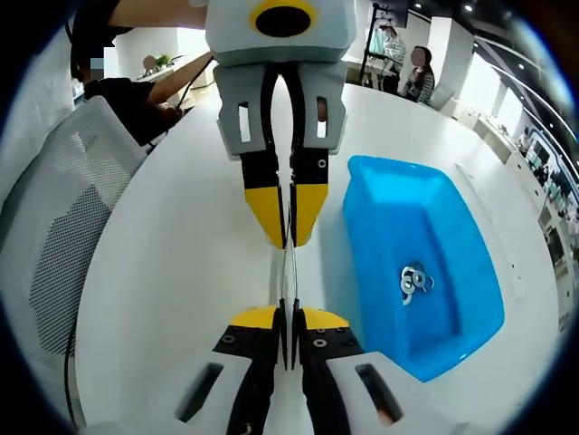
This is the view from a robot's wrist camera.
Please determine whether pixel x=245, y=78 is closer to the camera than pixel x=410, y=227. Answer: yep
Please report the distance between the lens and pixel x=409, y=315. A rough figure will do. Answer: 12 centimetres
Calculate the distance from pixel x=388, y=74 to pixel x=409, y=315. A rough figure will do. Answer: 235 centimetres
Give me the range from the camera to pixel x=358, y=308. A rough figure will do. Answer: 13 centimetres
